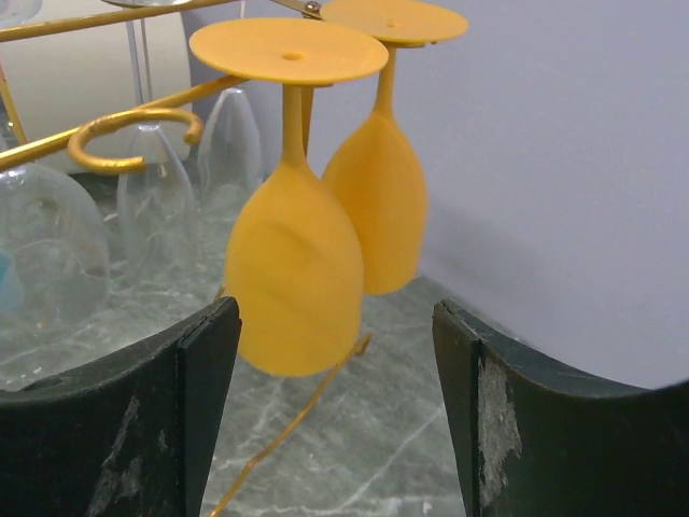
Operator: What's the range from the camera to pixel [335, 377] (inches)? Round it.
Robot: 18in
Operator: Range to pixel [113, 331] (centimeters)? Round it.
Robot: 43cm
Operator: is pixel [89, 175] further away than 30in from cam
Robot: No
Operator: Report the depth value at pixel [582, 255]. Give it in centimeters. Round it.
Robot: 44cm
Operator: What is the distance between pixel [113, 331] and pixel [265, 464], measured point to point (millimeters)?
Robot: 206mm
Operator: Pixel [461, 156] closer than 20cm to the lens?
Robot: No
